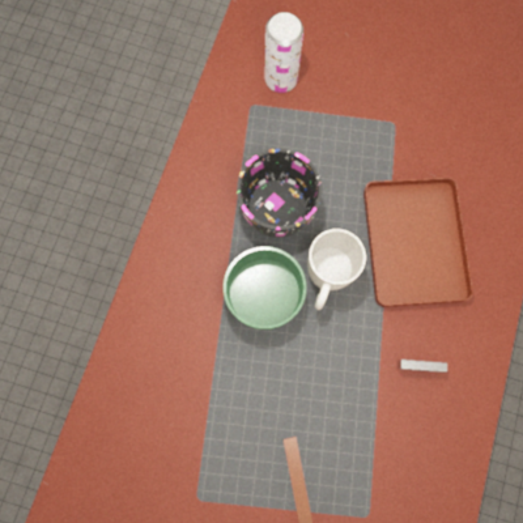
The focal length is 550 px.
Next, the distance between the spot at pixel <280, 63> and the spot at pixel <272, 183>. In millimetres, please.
178
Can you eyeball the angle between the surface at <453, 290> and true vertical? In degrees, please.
90
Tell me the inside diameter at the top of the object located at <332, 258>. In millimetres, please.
73
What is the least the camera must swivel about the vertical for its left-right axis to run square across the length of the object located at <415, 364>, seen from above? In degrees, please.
87
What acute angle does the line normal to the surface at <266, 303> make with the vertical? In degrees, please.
0
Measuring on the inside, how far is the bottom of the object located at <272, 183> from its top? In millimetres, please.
82
